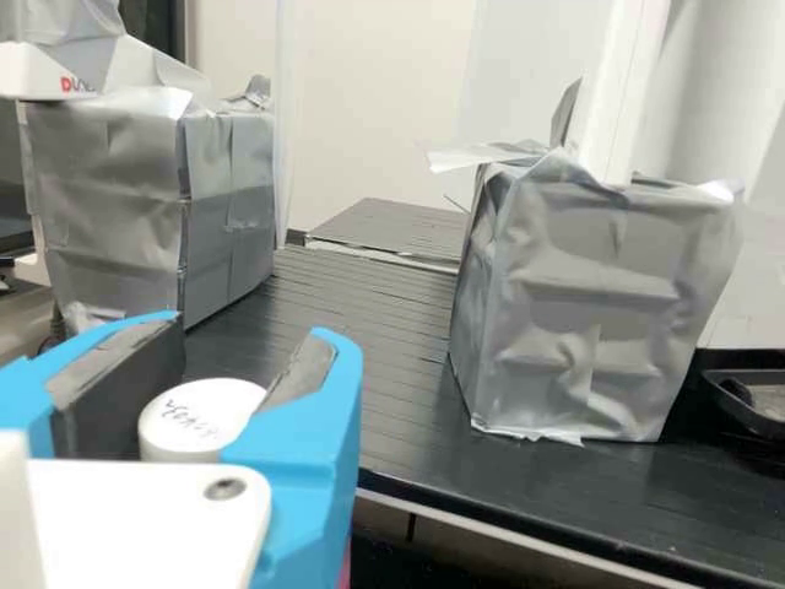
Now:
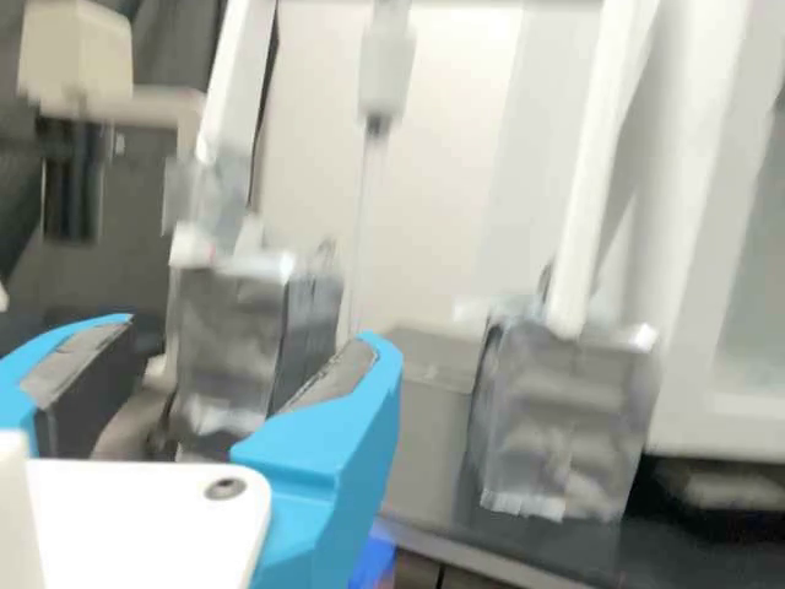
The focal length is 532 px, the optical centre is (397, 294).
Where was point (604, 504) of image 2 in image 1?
[637, 424]
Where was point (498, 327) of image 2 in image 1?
[501, 176]
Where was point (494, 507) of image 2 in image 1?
[490, 430]
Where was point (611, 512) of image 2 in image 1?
[646, 430]
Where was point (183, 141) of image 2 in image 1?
out of view
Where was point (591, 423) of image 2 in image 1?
[630, 316]
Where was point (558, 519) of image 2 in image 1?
[576, 441]
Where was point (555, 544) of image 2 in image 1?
[575, 484]
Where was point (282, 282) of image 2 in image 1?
[172, 122]
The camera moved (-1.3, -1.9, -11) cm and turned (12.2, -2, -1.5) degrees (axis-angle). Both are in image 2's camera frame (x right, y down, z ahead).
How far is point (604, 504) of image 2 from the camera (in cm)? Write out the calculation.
Match in image 1: (637, 424)
Lens distortion: small
With the camera's turn undone = (637, 424) rotated by (-12.2, 2, 1.5) degrees = (675, 564)
Shift in x = 675 - 604 = 71 px
Pixels from centre = 675 - 397 = 278 px
Depth = (focal length * move right - pixels from centre * move ahead) / shift = (532 * (-1.3) - 278 * (-11)) / 71 = (-691.6 - (-3058)) / 71 = 2366.4 / 71 = 33.3 cm
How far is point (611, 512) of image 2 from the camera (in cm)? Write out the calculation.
Match in image 1: (646, 430)
Lens distortion: small
With the camera's turn undone = (646, 430) rotated by (-12.2, 2, 1.5) degrees = (686, 571)
Shift in x = 686 - 611 = 75 px
Pixels from centre = 686 - 397 = 289 px
Depth = (focal length * move right - pixels from centre * move ahead) / shift = (532 * (-1.3) - 289 * (-11)) / 75 = (-691.6 - (-3179)) / 75 = 2487.4 / 75 = 33.2 cm
